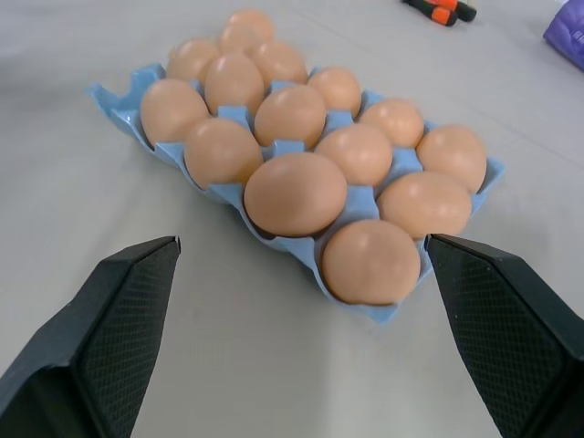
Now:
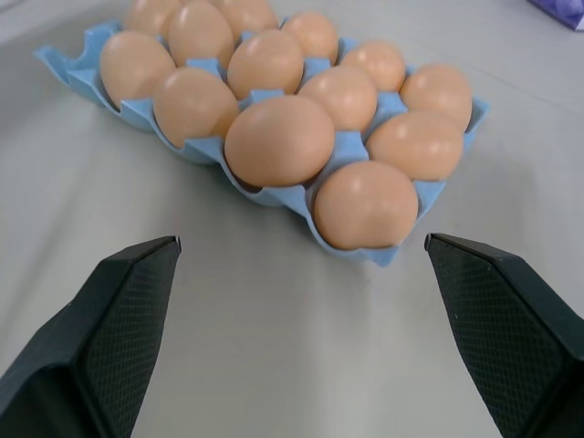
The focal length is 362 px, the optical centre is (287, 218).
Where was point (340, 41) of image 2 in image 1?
[364, 95]
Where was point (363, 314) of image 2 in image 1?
[361, 365]
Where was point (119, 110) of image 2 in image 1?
[153, 149]
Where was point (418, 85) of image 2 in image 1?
[434, 143]
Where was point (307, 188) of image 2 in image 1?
[317, 240]
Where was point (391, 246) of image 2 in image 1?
[392, 305]
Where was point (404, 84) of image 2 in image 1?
[421, 141]
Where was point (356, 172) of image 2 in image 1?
[363, 229]
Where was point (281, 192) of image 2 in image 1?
[292, 243]
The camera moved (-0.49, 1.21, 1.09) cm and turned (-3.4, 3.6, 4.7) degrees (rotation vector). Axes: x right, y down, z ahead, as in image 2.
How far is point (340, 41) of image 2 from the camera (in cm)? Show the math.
Match in image 1: (364, 95)
Lens distortion: small
Without the rotation = (364, 95) rotated by (3.4, -3.6, -4.7) degrees = (331, 67)
Disparity in y = 67 - 41 = 26 px
Pixels from centre = 67 - 218 = -151 px
Depth = (focal length * move down - pixels from centre * move ahead) / disparity = (362 * 1.21 - (-151) * 1.09) / 26 = (438.02 - (-164.59)) / 26 = 602.61 / 26 = 23.2 cm
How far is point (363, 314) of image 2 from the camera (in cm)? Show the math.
Match in image 1: (361, 365)
Lens distortion: small
Without the rotation = (361, 365) rotated by (3.4, -3.6, -4.7) degrees = (347, 334)
Disparity in y = 334 - 314 = 20 px
Pixels from centre = 334 - 218 = 116 px
Depth = (focal length * move down - pixels from centre * move ahead) / disparity = (362 * 1.21 - 116 * 1.09) / 20 = (438.02 - 126.44) / 20 = 311.58 / 20 = 15.6 cm
